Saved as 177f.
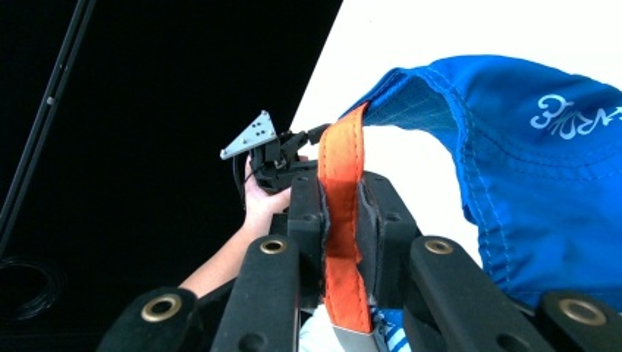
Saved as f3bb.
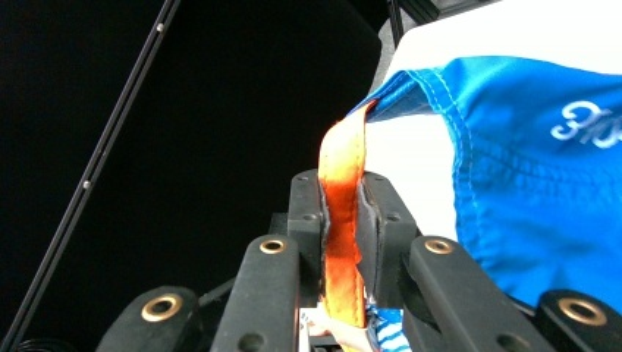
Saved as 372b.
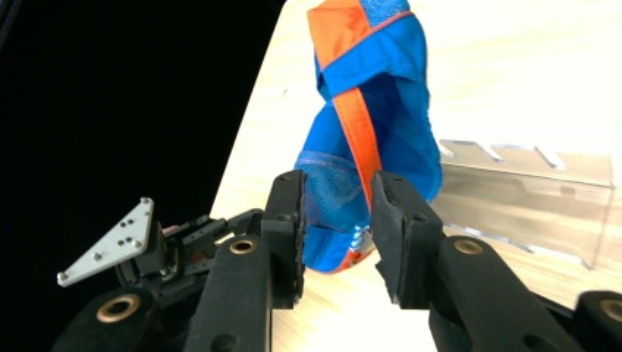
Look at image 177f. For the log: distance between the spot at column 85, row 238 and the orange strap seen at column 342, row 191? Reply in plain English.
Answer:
The Euclidean distance from the spot at column 85, row 238 to the orange strap seen at column 342, row 191 measures 1277 millimetres.
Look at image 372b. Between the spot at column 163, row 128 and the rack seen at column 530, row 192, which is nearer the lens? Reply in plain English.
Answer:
Comparing the rack seen at column 530, row 192 and the spot at column 163, row 128, the smaller distance from the camera belongs to the rack seen at column 530, row 192.
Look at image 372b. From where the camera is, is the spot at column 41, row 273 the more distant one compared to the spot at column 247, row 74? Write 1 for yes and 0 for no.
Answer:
0
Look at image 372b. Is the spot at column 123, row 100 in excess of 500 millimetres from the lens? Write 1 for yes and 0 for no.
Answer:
1
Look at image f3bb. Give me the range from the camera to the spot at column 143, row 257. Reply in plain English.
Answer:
The distance from the camera to the spot at column 143, row 257 is 1077 millimetres.
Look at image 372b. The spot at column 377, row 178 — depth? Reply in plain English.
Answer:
The distance from the camera to the spot at column 377, row 178 is 102 millimetres.
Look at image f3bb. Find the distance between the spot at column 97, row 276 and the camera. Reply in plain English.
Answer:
The distance between the lens and the spot at column 97, row 276 is 1012 millimetres.
